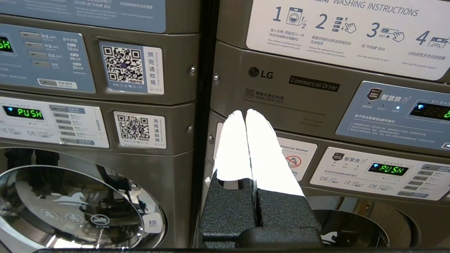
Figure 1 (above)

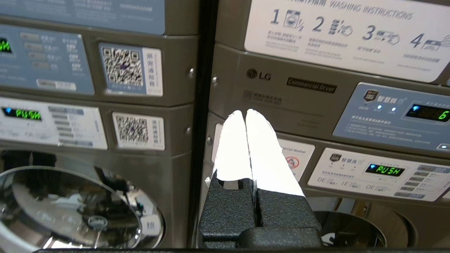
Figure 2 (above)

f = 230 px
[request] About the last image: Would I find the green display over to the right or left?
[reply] Right.
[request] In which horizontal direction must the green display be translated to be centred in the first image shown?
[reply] Right.
